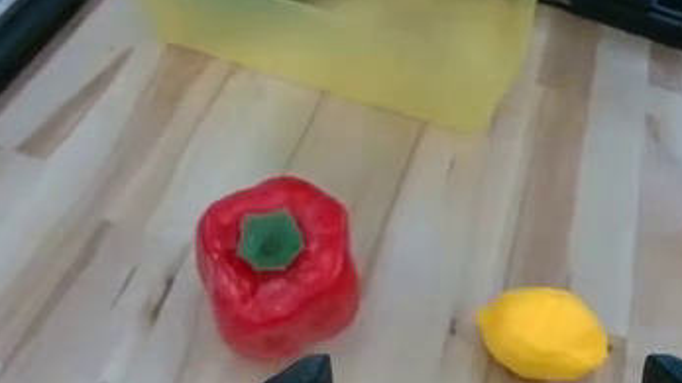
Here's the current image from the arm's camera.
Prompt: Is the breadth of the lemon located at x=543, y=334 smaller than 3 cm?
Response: Nope

